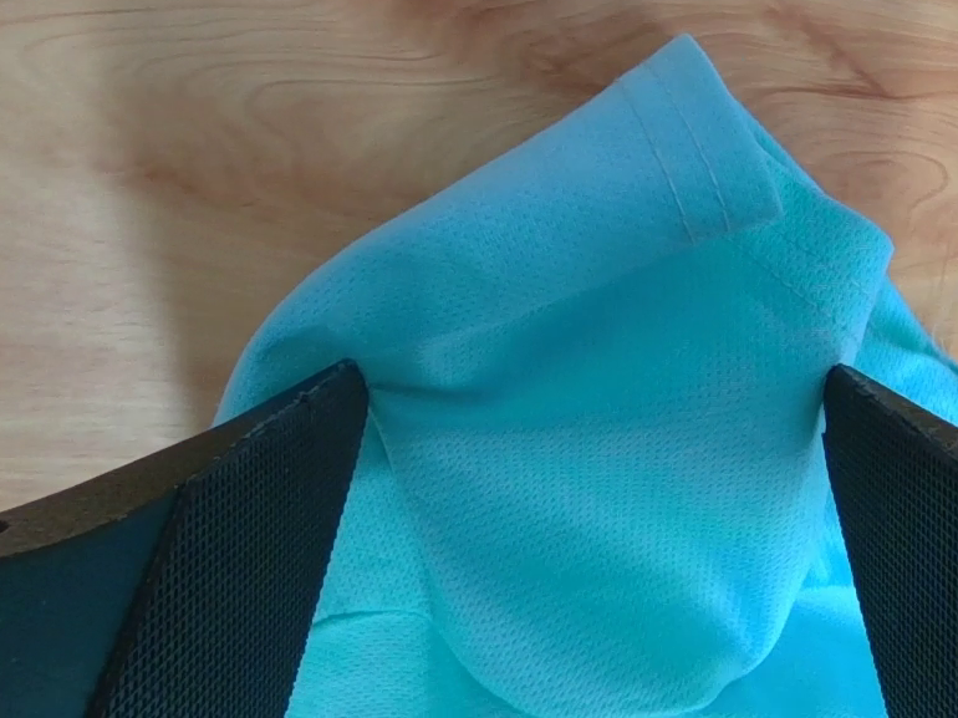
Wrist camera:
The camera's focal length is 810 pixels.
claw tip to the cloth at (596, 317) distance: 0.016 metres.
